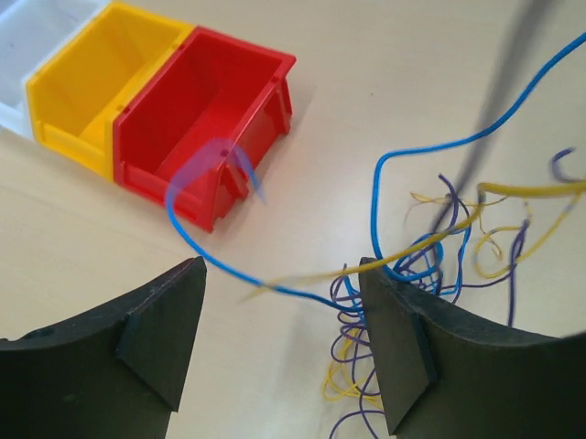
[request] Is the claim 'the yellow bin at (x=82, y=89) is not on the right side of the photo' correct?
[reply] Yes
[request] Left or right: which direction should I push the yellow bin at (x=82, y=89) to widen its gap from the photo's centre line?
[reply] Left
